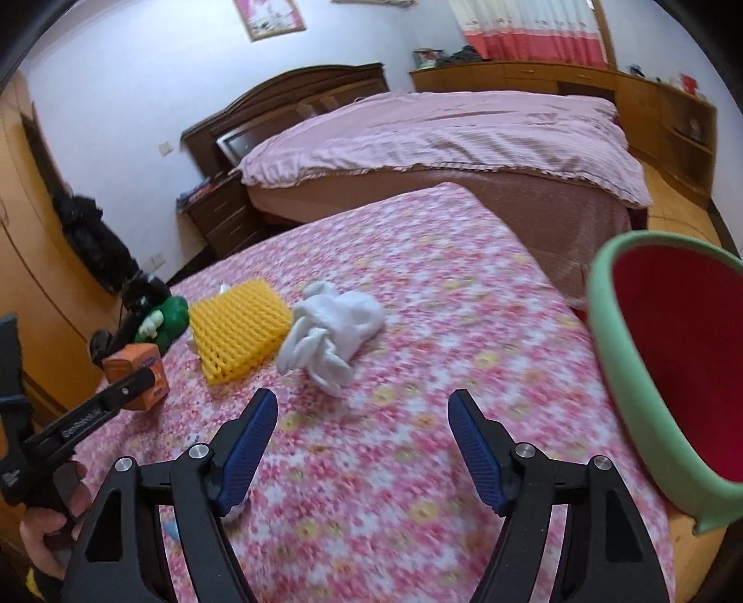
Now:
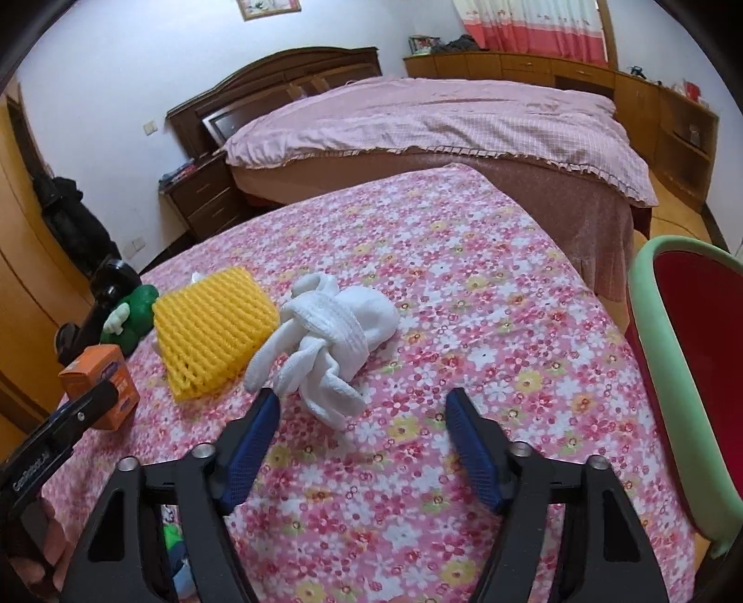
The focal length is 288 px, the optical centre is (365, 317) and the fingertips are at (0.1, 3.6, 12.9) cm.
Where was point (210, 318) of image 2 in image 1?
[237, 319]
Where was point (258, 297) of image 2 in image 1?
[276, 302]
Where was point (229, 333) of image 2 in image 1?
[253, 330]
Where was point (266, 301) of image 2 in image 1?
[283, 306]
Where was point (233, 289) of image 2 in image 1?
[256, 297]
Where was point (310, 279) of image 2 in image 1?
[316, 286]
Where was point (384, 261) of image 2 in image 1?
[378, 272]
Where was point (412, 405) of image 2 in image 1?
[391, 379]
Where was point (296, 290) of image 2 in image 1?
[305, 295]
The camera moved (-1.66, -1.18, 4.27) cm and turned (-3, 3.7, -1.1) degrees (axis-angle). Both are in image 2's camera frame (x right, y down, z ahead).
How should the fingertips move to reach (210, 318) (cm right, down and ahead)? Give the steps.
In image 1: (237, 319)
Lens distortion: large, but it has little effect on this depth
Corrected for the turn = (237, 319) rotated by (3, -3.7, 1.1) degrees = (214, 301)
Disparity in y = 301 − 318 = -17 px
Pixels from centre = 301 − 317 = -16 px
Depth = (focal length × move down − pixels from centre × move ahead) / disparity = (288 × (-1.18) − (-16) × 4.27) / (-17) = (-339.84 − (-68.32)) / (-17) = -271.52 / (-17) = 16.0 cm
Right of the camera ≈ -9.6 cm
Down from the camera ≈ 0.1 cm
From the fingertips = (right, down, depth) − fingertips = (-9.6, 0.1, 16.0) − (0.1, 3.6, 12.9) = (-9.7, -3.5, 3.1) cm
Between the fingers? no
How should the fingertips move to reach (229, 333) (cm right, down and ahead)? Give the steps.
In image 1: (253, 330)
Lens distortion: small
Corrected for the turn = (253, 330) rotated by (3, -3.7, 1.1) degrees = (231, 313)
Disparity in y = 313 − 333 = -20 px
Pixels from centre = 313 − 317 = -4 px
Depth = (focal length × move down − pixels from centre × move ahead) / disparity = (288 × (-1.18) − (-4) × 4.27) / (-20) = (-339.84 − (-17.08)) / (-20) = -322.76 / (-20) = 16.1 cm
Right of the camera ≈ -8.3 cm
Down from the camera ≈ 1.0 cm
From the fingertips = (right, down, depth) − fingertips = (-8.3, 1.0, 16.1) − (0.1, 3.6, 12.9) = (-8.4, -2.6, 3.2) cm
Between the fingers? no
